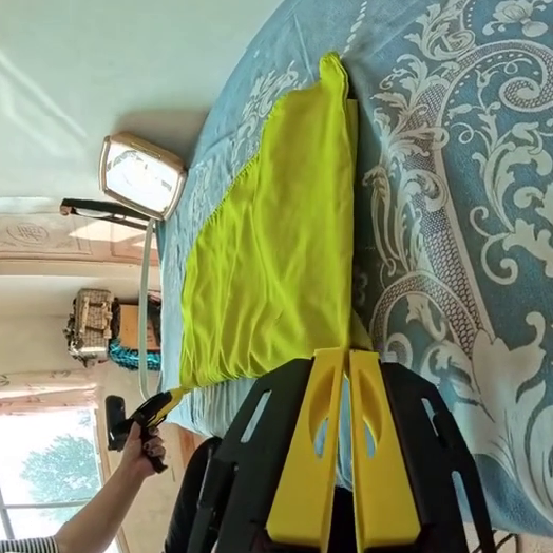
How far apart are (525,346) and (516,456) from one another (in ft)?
0.212

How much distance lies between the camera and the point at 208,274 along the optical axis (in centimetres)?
71.1

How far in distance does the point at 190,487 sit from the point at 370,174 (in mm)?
638

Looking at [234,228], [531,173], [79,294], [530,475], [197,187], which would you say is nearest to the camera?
[530,475]

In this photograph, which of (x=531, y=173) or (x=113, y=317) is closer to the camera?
(x=531, y=173)

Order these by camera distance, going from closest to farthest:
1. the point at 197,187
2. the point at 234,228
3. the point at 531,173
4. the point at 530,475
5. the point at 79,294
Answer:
the point at 530,475
the point at 531,173
the point at 234,228
the point at 197,187
the point at 79,294

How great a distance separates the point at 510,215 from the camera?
14.8cm

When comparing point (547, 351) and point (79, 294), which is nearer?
point (547, 351)

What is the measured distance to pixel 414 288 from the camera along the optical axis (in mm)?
208

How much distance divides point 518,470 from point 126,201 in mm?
1798

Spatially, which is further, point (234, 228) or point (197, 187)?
point (197, 187)

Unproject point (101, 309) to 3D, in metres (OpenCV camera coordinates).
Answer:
(-1.773, 0.229, 2.792)

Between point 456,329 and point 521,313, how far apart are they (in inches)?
1.67

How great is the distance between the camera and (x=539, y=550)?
1.042 feet

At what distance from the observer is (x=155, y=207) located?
156.0 centimetres

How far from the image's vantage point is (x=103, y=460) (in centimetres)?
301.7

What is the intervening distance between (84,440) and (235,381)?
13.055ft

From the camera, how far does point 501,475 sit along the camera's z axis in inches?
4.22

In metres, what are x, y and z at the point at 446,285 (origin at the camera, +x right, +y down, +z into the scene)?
(0.108, 0.001, 0.171)

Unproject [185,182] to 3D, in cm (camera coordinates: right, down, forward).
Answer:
(-41.4, -43.2, 132.9)

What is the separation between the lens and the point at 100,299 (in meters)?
2.832

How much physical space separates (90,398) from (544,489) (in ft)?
13.589

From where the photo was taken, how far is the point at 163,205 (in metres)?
1.547
